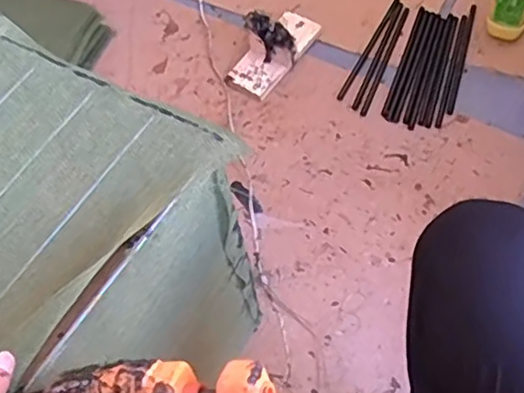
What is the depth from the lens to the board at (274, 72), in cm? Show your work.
Edges: (302, 16), (238, 89)
True span parallel to the image plane: about 17.1 cm
Apparent span = sqrt((302 - 238)^2 + (89 - 16)^2) = 97 px
Focal length: about 630 px
Distance = focal length * true span / apparent span = 630 * 17.1 / 97 = 111.1 cm
